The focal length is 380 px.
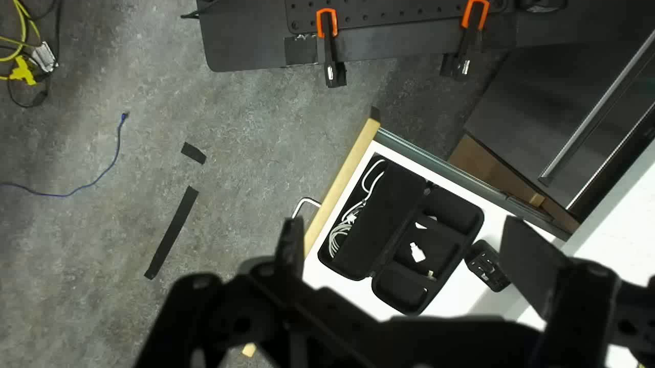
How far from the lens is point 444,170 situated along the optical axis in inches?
22.50

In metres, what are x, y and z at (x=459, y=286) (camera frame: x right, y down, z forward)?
(0.232, 0.180, 0.670)

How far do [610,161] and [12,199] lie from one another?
2.08m

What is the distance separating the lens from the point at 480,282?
66.3cm

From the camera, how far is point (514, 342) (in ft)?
0.29

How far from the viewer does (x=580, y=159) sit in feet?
1.91

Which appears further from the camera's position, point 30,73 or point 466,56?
point 30,73

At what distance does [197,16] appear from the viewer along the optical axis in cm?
59.2

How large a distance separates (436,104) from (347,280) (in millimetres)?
806

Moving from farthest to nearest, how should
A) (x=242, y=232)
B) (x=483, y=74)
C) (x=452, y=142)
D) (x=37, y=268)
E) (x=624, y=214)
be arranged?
(x=37, y=268) → (x=242, y=232) → (x=452, y=142) → (x=483, y=74) → (x=624, y=214)

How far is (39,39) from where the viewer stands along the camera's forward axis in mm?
1373

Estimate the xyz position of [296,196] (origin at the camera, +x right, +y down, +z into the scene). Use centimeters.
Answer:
(-12.8, 4.0, 144.9)

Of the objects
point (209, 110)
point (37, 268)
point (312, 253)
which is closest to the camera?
point (312, 253)

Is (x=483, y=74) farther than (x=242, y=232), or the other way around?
(x=242, y=232)

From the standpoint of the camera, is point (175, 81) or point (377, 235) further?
point (175, 81)

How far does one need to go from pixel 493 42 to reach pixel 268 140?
98.1 centimetres

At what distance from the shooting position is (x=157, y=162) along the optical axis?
1488mm

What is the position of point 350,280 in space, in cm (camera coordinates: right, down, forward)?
(3.9, 17.6, 69.3)

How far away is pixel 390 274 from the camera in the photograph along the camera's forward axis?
681 mm

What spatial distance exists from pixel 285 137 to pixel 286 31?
82.7 centimetres

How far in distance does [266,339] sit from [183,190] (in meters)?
1.51

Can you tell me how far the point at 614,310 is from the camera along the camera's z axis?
0.09 meters

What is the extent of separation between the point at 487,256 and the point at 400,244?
0.472 ft
